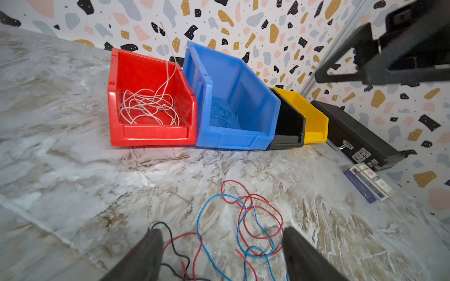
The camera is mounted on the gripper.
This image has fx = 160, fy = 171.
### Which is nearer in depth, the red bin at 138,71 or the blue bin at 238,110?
The red bin

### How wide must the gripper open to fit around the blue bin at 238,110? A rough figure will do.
About 16 centimetres

